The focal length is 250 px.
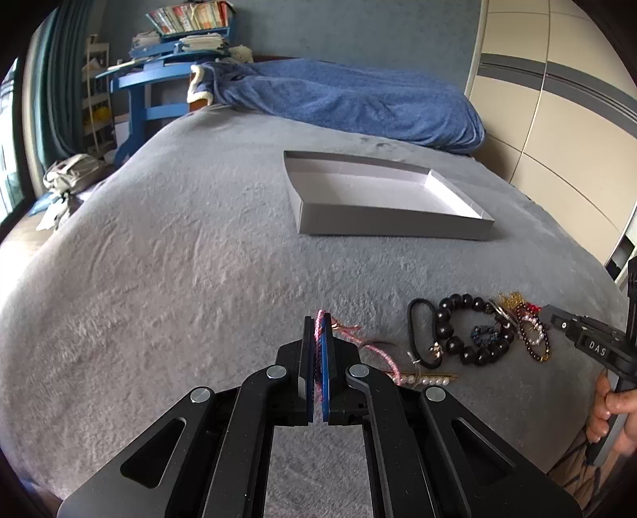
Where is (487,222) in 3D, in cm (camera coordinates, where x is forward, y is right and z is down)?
(28.9, 24.4, -5.9)

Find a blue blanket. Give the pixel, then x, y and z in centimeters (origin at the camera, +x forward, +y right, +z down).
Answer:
[350, 103], at (87.4, 13.4, -67.6)

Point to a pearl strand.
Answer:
(425, 381)

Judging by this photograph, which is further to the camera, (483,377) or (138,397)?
(483,377)

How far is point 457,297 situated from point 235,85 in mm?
1081

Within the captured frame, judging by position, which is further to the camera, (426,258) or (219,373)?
(426,258)

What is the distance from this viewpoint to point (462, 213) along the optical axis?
0.358 m

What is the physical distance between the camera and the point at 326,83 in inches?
37.57

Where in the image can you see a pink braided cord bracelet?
[380,352]

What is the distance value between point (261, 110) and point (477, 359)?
1063 millimetres

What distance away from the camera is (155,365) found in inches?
4.63

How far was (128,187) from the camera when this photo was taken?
262mm

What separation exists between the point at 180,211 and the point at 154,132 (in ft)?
6.093

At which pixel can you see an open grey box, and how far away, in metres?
(378, 199), 0.347 metres

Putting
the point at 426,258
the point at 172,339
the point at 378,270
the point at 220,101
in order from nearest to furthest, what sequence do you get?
1. the point at 172,339
2. the point at 378,270
3. the point at 426,258
4. the point at 220,101

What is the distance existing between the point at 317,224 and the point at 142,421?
0.219 metres

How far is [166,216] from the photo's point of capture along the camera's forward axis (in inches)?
9.17

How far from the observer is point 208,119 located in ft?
1.953

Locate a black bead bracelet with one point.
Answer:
(457,331)

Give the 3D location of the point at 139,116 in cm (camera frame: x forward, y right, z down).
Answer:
(119.4, -130.6, -107.2)

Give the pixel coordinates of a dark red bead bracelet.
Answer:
(536, 338)

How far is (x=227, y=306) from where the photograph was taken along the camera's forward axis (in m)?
0.165

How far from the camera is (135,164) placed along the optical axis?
12.89 inches
